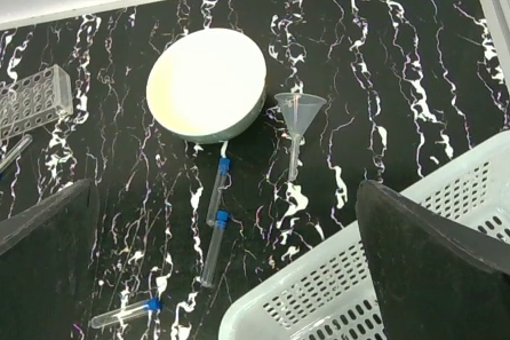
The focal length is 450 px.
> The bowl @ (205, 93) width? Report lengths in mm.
About 152mm across.
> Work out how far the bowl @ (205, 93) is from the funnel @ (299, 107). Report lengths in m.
Best guess: 0.126m.
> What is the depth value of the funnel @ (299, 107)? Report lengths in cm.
Depth: 55.8cm.
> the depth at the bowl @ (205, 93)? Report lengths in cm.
Maybe 59.4cm.
